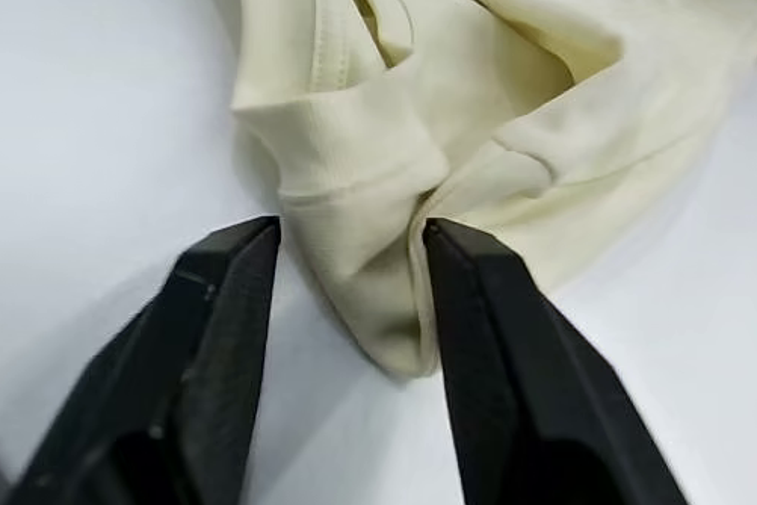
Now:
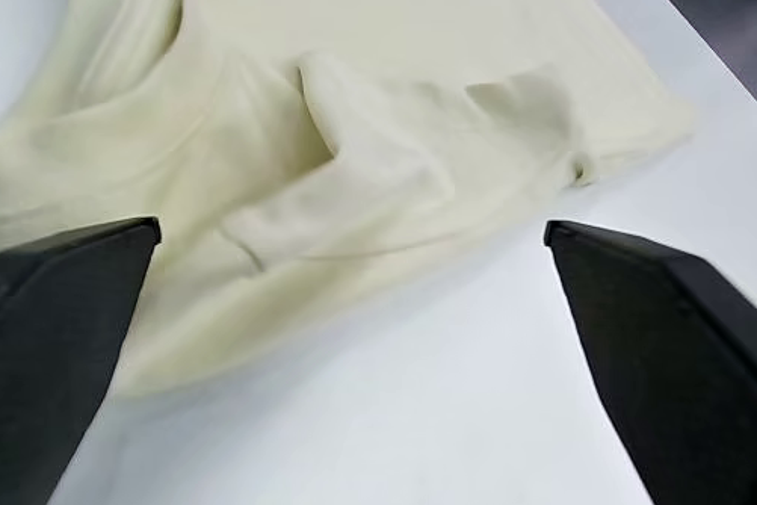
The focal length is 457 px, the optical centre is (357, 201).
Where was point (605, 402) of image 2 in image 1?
on the gripper
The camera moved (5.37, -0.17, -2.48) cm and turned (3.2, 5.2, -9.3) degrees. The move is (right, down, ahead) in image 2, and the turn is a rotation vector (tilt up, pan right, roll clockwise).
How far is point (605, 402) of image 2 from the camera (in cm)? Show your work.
In image 1: it moves with the camera, so can't triangulate
Depth by eye ≈ 8.1 cm
